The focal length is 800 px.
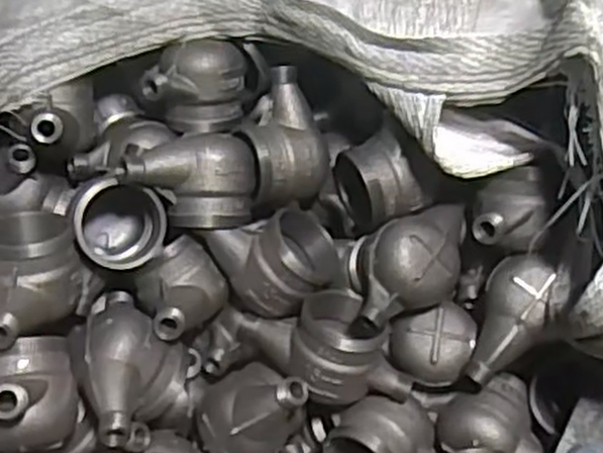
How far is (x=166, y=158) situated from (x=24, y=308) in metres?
0.168

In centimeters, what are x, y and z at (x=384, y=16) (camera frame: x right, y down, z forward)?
(6.9, -17.6, 67.3)

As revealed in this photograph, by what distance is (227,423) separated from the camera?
2.280ft

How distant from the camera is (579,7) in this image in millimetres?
559

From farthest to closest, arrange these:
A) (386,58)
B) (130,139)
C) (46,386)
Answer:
1. (130,139)
2. (386,58)
3. (46,386)

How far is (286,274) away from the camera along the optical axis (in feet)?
2.255

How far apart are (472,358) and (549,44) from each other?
0.283 metres

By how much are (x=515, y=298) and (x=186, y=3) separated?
0.398 m

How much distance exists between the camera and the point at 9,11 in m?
0.670

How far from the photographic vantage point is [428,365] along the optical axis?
2.372 feet

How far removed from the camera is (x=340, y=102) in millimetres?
800

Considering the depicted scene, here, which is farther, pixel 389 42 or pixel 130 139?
pixel 130 139

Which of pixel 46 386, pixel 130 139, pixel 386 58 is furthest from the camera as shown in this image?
pixel 130 139

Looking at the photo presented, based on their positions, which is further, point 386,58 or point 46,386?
point 386,58

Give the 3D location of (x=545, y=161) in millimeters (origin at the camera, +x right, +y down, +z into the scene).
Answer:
(203, -54, 669)

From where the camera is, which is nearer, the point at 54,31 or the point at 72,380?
the point at 72,380

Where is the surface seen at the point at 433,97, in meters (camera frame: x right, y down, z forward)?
(0.107, -0.104, 0.652)

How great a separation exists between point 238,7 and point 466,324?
1.178 feet

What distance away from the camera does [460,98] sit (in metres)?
0.648

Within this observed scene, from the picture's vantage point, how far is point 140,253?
69.9cm

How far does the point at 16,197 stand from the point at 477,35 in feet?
1.429

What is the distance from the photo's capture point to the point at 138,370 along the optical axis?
0.653 m

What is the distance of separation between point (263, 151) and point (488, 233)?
20.6 cm
